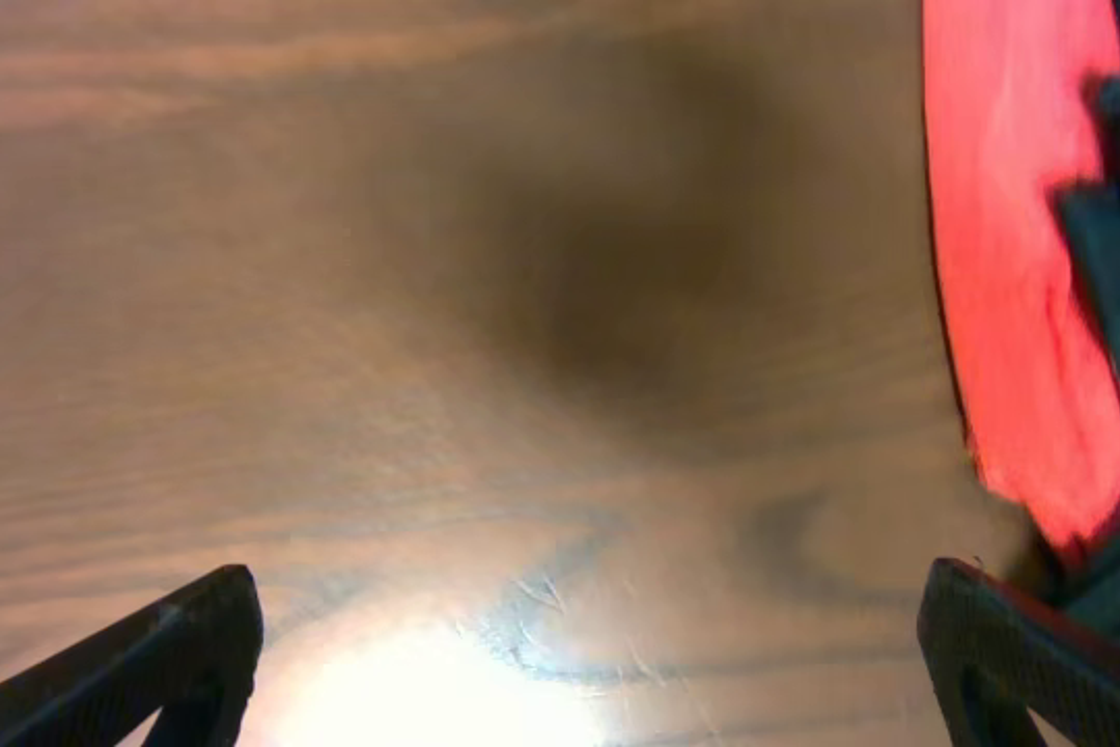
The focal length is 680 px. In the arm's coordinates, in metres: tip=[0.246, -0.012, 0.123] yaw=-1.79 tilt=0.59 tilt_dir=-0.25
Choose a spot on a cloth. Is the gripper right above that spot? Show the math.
Cloth: pixel (1015, 50)
Where the gripper would land: (574, 537)
Gap right in the picture ~ 0.159 m
Gap up in the picture ~ 0.175 m
Picture right, in the arm's axes = (cos(yaw), sin(yaw)) = (cos(-1.79), sin(-1.79)) = (-0.217, -0.976)
Picture up, in the arm's axes = (-sin(yaw), cos(yaw)) = (0.976, -0.217)
Move = gap right * picture right + gap up * picture up = 0.159 * (-0.217, -0.976) + 0.175 * (0.976, -0.217) = (0.136, -0.193) m
Goal = tip + move = (0.246, -0.012) + (0.136, -0.193) = (0.382, -0.205) m
Length of the move = sqrt(0.136**2 + (-0.193)**2) = 0.236 m
Lined up (within 0.02 m)? 0.236 >= 0.02, so no
